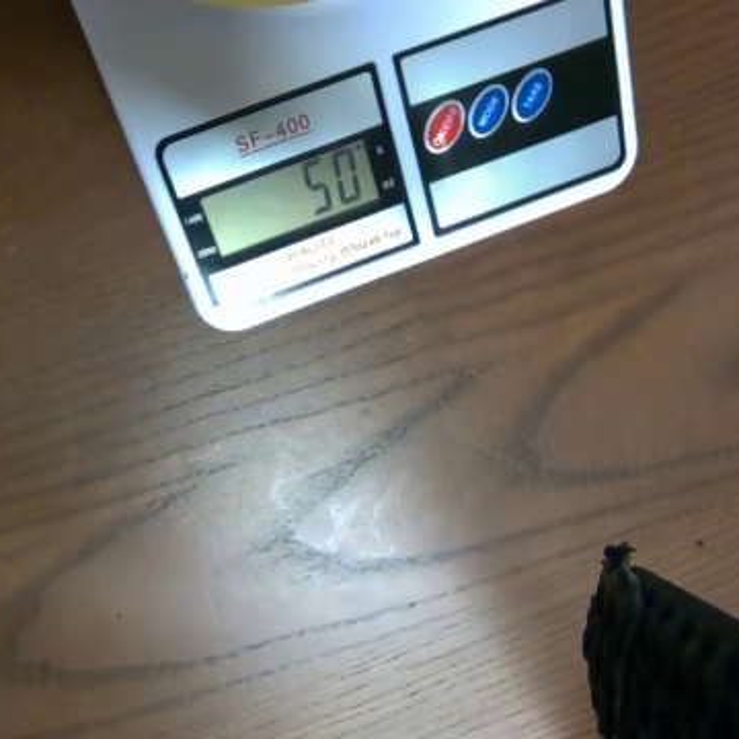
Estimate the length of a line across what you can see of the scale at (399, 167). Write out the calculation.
Physical size ~ 15.7 cm
Opposite edges: (138, 166), (635, 166)
Apparent size = 635 - 138 = 497 px
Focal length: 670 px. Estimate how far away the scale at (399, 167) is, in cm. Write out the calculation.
Distance = focal length * physical size / apparent size = 670 * 15.7 / 497 = 21.2 cm
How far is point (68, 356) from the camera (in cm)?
22.1
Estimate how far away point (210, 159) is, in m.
0.191
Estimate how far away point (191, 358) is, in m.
0.227
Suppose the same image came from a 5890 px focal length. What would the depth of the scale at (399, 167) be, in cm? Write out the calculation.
Distance = focal length * physical size / apparent size = 5890 * 15.7 / 497 = 186.1 cm
